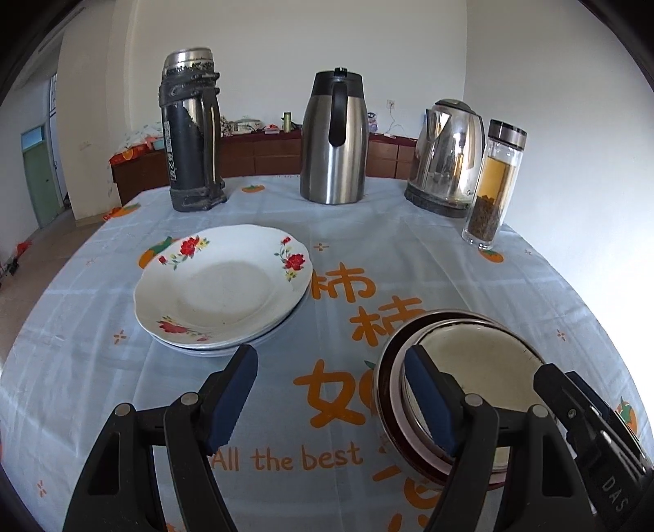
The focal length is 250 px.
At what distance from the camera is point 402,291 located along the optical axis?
27.2cm

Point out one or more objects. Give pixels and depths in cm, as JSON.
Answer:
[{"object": "tablecloth", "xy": [409, 230], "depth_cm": 39.3}]

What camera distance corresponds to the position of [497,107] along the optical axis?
1.412m

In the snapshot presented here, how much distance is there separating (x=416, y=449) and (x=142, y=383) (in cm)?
21.5

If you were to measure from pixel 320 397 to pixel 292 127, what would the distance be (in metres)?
2.319

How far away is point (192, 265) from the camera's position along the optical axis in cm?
25.2

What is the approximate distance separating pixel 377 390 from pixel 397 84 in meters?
2.639

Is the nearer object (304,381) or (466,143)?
(304,381)

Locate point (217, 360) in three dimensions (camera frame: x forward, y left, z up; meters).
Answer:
(0.191, 0.096, -0.067)

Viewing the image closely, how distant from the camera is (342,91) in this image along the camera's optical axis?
298 millimetres

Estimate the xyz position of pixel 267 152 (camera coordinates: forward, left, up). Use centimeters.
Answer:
(184.2, 51.8, 107.0)

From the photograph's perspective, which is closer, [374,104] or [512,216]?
[512,216]

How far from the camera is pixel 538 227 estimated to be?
1.303m

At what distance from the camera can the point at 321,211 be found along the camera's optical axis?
42.7 cm

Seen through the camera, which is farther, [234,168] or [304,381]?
[234,168]

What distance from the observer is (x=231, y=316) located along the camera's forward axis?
0.696ft

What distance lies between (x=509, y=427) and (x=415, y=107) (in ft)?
8.886

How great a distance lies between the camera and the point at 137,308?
0.562 feet
